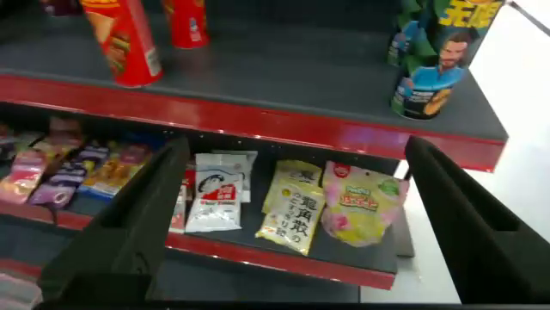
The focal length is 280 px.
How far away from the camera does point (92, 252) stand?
0.071m

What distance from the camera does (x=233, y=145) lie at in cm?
86.5

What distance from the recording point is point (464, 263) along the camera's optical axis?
8.9cm

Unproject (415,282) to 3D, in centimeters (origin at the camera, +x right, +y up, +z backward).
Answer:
(56.8, -51.6, -116.8)

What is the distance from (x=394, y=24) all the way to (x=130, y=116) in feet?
1.352

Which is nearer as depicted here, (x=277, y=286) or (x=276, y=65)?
(x=276, y=65)

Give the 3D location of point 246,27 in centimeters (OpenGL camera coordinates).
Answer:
(-6.0, 25.6, -56.7)

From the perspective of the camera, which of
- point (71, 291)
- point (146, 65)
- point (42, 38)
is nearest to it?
point (71, 291)

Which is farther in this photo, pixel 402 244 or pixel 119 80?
pixel 402 244

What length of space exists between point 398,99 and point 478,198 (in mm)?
281

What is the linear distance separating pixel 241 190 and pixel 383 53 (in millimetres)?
459

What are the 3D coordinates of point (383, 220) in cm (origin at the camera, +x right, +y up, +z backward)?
(23.2, -13.9, -61.7)

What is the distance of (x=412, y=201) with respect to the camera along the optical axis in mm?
1437

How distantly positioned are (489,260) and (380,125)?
0.928 feet

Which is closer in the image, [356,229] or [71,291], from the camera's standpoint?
[71,291]

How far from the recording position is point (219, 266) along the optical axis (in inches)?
41.37

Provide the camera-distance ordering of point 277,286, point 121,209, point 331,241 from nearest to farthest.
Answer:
point 121,209 < point 331,241 < point 277,286

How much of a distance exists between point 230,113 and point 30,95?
1.037 ft

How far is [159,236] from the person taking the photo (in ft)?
0.318

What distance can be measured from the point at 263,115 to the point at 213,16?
0.364m

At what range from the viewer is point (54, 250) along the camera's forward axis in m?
1.087

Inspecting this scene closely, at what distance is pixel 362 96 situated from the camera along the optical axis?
38.7cm

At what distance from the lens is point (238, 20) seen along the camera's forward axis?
0.597 metres
